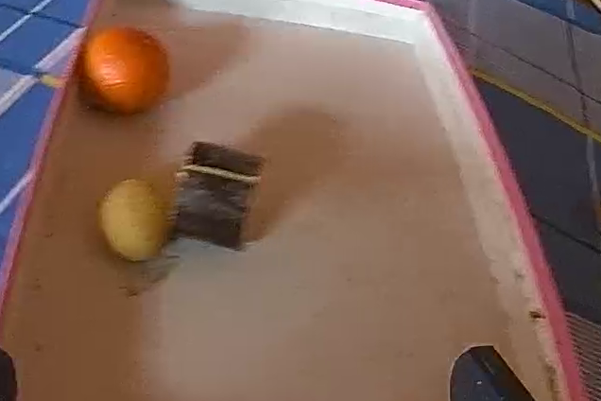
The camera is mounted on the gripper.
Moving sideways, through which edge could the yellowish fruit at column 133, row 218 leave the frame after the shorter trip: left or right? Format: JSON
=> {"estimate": "left"}
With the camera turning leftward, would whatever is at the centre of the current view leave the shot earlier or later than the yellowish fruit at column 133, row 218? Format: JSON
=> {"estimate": "earlier"}
